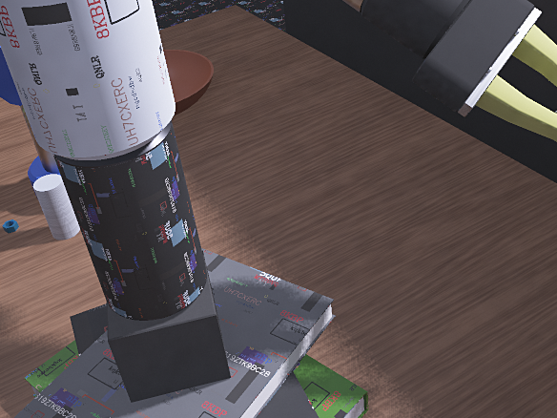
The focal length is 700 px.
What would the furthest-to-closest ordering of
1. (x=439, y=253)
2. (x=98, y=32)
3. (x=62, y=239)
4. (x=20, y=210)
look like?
1. (x=20, y=210)
2. (x=62, y=239)
3. (x=439, y=253)
4. (x=98, y=32)

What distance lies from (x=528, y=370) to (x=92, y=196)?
0.336 metres

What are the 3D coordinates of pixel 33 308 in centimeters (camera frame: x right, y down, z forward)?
(-21.6, 8.8, 61.8)

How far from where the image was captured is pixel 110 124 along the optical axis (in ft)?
1.104

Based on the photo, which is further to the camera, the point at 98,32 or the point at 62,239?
the point at 62,239

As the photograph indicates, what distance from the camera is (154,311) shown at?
0.421 metres

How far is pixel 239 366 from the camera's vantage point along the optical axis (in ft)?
1.553

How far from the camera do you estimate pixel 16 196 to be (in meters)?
0.762

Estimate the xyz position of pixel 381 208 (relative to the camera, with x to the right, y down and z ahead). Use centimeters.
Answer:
(10.0, 0.0, 67.5)

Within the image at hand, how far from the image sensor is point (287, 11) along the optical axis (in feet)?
3.916

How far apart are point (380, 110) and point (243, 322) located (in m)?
0.399

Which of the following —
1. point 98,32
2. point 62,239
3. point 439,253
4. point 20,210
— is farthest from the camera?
point 20,210

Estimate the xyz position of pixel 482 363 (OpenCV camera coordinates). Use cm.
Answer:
(15.1, 11.4, 51.8)

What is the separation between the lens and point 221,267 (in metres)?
0.555

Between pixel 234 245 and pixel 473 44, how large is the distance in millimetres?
313

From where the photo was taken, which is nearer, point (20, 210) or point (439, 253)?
point (439, 253)

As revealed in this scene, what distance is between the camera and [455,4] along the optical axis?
0.415m

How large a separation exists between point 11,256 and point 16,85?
0.381 metres

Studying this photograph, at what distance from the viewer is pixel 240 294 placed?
528mm

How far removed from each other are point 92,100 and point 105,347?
0.233 metres

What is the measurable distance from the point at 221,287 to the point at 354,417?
13.7 cm

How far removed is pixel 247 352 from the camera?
0.483 metres
